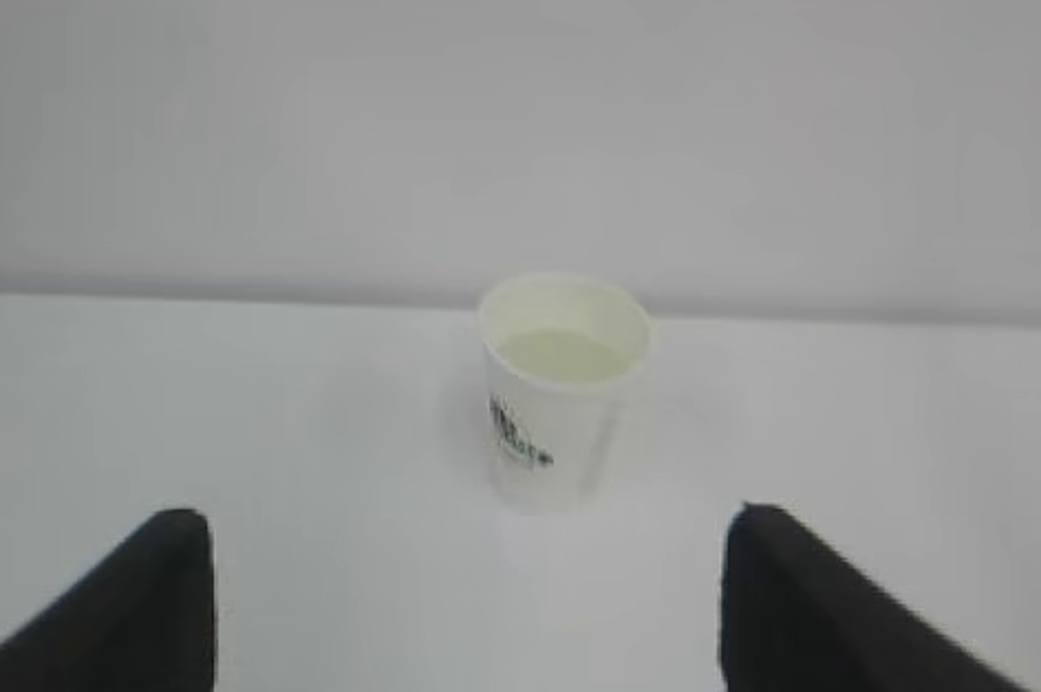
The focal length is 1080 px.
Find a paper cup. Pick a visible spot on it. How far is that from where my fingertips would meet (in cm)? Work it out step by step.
Where the fingertips would meet: pixel (468, 589), depth ≈ 12.0 cm
Paper cup: pixel (567, 340), depth ≈ 56.2 cm
Ahead = object depth − fingertip depth = 56.2 − 12.0 = 44.2 cm
Right of the fingertips ≈ 6.0 cm
Down from the fingertips ≈ -1.2 cm
Straight-line distance = √(ahead² + right² + down²) = √(44.2² + 6.0² + (-1.2)²) = 44.6 cm
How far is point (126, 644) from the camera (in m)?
0.093
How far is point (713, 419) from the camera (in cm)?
62.7
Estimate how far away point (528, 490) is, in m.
0.560
